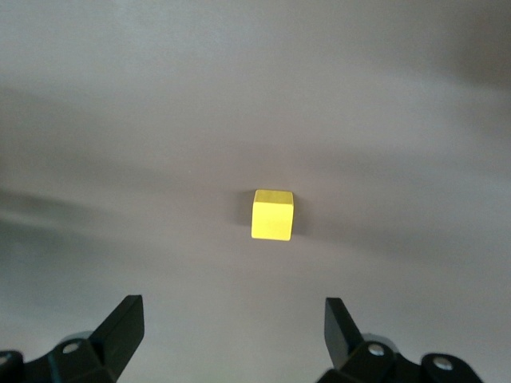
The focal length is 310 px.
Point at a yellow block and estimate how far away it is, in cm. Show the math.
Location: (274, 205)
Edges: (270, 238), (274, 191)
Span in the image = sqrt((274 - 270)^2 + (238 - 191)^2) = 47 px
Physical span: about 6.2 cm
Depth = focal length * physical span / span in the image = 310 * 6.2 / 47 = 40.9 cm
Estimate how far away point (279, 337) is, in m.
0.502
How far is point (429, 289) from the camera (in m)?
0.451
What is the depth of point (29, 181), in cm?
44.0
